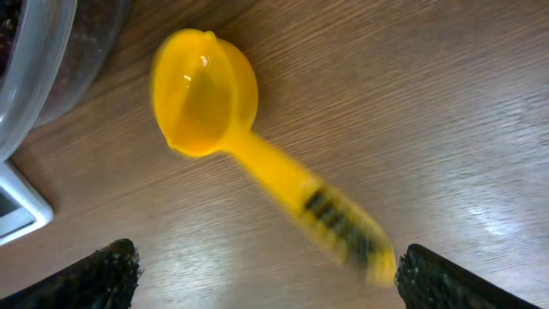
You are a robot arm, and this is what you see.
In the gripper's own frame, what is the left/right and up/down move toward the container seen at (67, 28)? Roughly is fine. 8 cm left and 7 cm up.
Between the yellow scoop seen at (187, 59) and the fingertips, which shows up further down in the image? The fingertips.
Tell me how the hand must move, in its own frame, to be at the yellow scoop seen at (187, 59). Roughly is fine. 4 cm left, 6 cm up and 8 cm forward.
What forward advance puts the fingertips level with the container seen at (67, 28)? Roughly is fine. 5 cm.
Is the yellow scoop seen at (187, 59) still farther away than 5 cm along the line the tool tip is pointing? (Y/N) Y.
